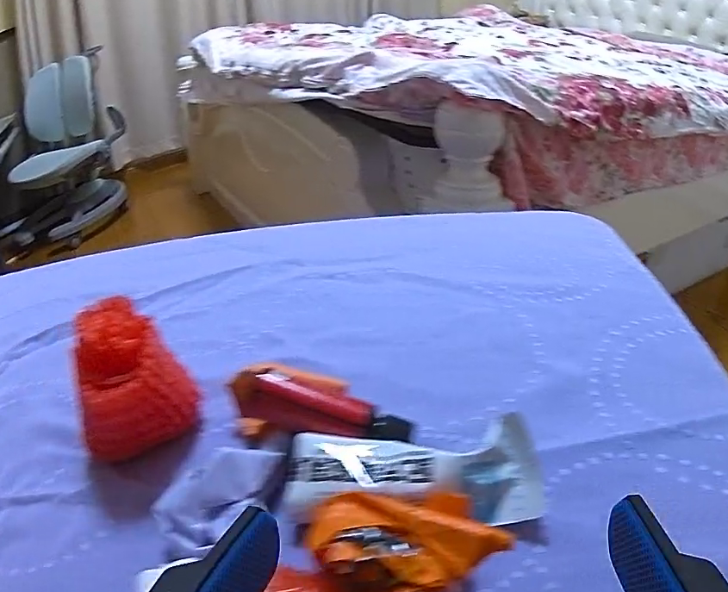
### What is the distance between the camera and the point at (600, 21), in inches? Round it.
90 in.

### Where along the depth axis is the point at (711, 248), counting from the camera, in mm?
1328 mm.

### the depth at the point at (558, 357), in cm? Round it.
27 cm.

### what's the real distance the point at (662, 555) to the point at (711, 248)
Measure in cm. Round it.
160 cm.

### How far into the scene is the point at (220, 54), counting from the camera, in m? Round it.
1.60 m.

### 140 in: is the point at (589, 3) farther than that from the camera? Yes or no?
No.

